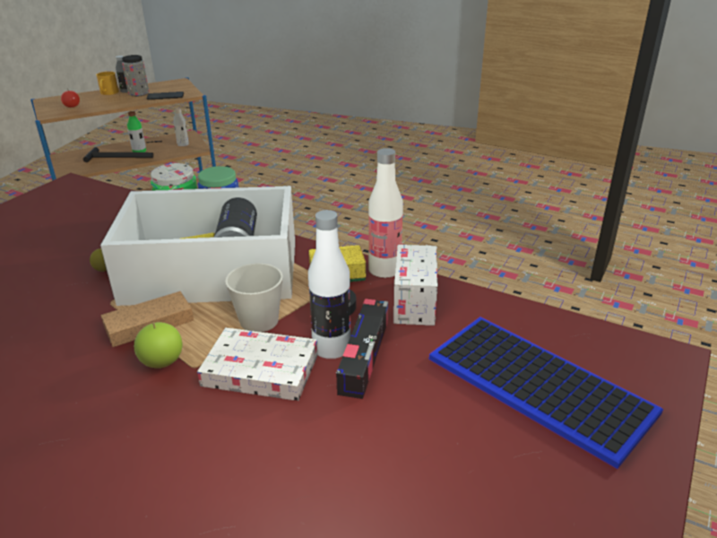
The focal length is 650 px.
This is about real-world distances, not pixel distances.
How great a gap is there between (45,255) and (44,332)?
0.26 meters

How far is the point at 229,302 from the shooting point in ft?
3.65

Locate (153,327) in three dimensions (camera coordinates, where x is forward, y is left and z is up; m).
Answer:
(0.951, 0.301, -0.086)

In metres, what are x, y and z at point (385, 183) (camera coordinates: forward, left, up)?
(1.094, -0.046, 0.145)

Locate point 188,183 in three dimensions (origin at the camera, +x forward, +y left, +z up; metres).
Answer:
(1.290, 0.339, 0.171)

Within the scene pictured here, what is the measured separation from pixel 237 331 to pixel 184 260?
16.6cm

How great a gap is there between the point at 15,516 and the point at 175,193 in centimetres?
62.7

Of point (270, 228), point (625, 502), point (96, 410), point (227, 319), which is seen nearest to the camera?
point (625, 502)

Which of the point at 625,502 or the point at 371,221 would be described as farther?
the point at 371,221

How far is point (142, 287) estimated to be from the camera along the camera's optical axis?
3.583 feet

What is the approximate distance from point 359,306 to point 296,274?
152 mm

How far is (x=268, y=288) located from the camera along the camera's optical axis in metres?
1.07

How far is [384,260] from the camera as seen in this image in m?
1.16

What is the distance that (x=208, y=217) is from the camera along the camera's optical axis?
123.9cm

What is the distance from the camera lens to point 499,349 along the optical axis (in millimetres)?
976

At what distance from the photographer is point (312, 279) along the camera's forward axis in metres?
0.92

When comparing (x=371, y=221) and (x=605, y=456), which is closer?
(x=605, y=456)

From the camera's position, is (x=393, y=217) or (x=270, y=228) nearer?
(x=393, y=217)

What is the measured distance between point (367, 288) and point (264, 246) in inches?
8.00

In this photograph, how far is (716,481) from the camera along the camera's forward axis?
1.91 metres

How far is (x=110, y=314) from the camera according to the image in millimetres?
1043

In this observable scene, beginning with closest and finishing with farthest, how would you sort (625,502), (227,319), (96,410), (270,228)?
(625,502), (96,410), (227,319), (270,228)

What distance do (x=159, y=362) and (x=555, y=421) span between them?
561 millimetres
